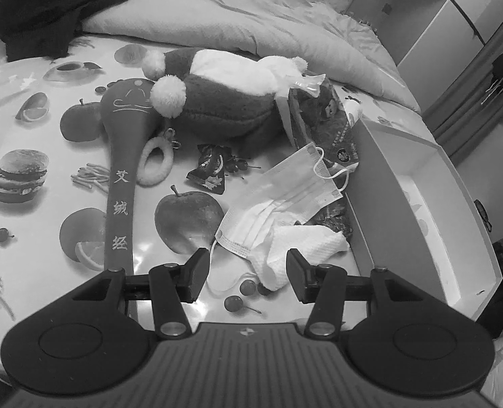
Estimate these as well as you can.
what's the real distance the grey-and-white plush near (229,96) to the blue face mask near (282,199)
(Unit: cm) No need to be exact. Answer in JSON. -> {"estimate_cm": 15}
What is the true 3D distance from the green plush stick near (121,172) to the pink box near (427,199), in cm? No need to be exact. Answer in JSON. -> {"estimate_cm": 62}
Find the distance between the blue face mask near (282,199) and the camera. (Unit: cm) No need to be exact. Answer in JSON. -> {"estimate_cm": 33}
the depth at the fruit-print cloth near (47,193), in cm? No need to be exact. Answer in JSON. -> {"estimate_cm": 23}
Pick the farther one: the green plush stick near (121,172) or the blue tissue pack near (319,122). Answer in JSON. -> {"estimate": "blue tissue pack"}
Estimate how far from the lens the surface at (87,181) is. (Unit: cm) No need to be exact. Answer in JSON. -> {"estimate_cm": 26}
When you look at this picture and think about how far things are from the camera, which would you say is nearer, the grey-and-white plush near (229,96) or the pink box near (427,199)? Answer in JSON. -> {"estimate": "grey-and-white plush"}
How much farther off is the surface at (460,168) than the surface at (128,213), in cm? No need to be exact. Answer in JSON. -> {"estimate_cm": 156}
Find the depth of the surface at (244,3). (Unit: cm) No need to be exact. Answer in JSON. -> {"estimate_cm": 61}
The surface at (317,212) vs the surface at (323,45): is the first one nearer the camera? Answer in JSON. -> {"estimate": true}
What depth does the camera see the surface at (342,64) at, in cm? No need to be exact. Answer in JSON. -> {"estimate_cm": 59}
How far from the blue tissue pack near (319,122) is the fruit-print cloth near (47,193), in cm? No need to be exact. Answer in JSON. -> {"estimate_cm": 37}
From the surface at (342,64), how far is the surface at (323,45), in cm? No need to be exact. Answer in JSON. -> {"estimate_cm": 8}
